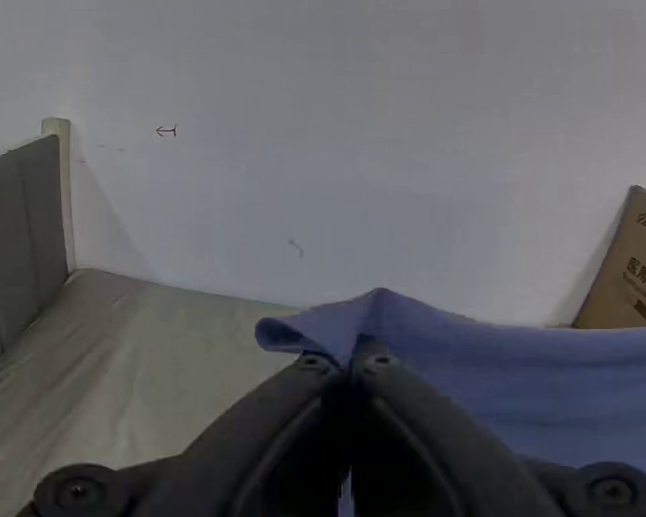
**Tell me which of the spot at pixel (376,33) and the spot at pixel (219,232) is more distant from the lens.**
the spot at pixel (219,232)

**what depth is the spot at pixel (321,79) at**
around 72cm

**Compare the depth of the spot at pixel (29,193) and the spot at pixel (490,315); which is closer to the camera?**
the spot at pixel (29,193)

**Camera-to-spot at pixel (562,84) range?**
around 72cm

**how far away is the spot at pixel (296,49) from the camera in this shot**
around 69cm

